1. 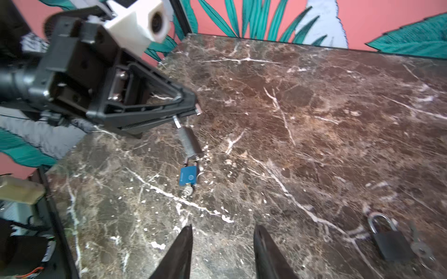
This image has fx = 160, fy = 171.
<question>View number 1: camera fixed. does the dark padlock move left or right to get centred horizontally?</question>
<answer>left</answer>
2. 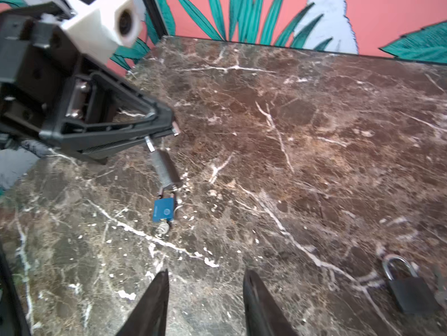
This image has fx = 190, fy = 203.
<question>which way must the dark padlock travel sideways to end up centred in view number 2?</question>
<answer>left</answer>
